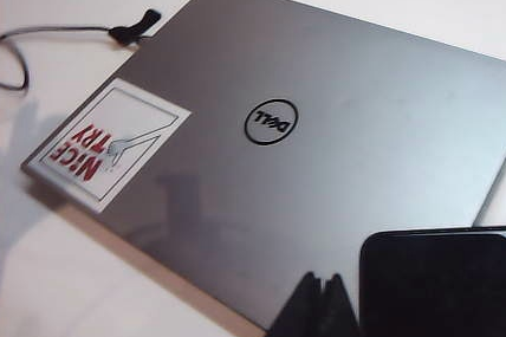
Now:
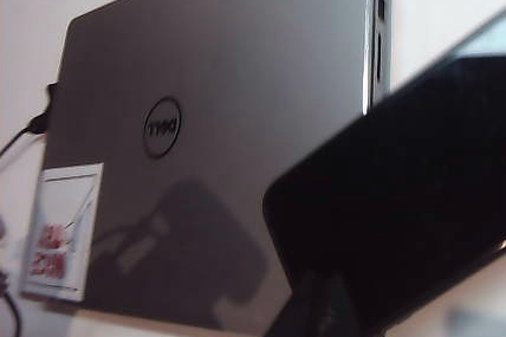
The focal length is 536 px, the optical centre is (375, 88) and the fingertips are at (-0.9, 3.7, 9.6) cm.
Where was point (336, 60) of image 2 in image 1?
[460, 174]
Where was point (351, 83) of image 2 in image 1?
[465, 200]
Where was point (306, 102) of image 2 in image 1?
[418, 189]
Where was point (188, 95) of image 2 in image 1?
[309, 112]
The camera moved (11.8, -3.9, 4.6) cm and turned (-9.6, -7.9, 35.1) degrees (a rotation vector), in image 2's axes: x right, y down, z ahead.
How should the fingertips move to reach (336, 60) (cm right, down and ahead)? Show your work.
In image 1: (460, 174)
Lens distortion: small
With the camera's turn undone = (460, 174) rotated by (9.6, 7.9, -35.1) degrees = (541, 1)
Shift in x = 541 - 336 = 205 px
Pixels from centre = 541 - 375 = 166 px
Depth = (focal length × move right - pixels from centre × move ahead) / shift = (536 × 11.8 - 166 × 4.6) / 205 = (6324.8 - 763.6) / 205 = 5561.2 / 205 = 27.1 cm
Right of the camera = (x - centre x) × depth / focal length = (336 - 375) × 27.1 / 536 = -2.0 cm
Down from the camera = (y - centre y) × depth / focal length = (60 - 88) × 27.1 / 536 = -1.4 cm
From the fingertips = (right, down, depth) - fingertips = (-2.0, -1.4, 27.1) - (-0.9, 3.7, 9.6) = (-1.1, -5.1, 17.5) cm
Between the fingers? no
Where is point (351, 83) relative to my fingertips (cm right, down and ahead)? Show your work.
In image 1: (465, 200)
Lens distortion: small
With the camera's turn undone = (465, 200) rotated by (9.6, 7.9, -35.1) degrees = (561, 20)
Shift in x = 561 - 351 = 210 px
Pixels from centre = 561 - 375 = 186 px
Depth = (focal length × move right - pixels from centre × move ahead) / shift = (536 × 11.8 - 186 × 4.6) / 210 = (6324.8 - 855.6) / 210 = 5469.2 / 210 = 26.0 cm
Right of the camera = (x - centre x) × depth / focal length = (351 - 375) × 26.0 / 536 = -1.2 cm
Down from the camera = (y - centre y) × depth / focal length = (83 - 88) × 26.0 / 536 = -0.2 cm
From the fingertips = (right, down, depth) - fingertips = (-1.2, -0.2, 26.0) - (-0.9, 3.7, 9.6) = (-0.3, -3.9, 16.4) cm
Between the fingers? no
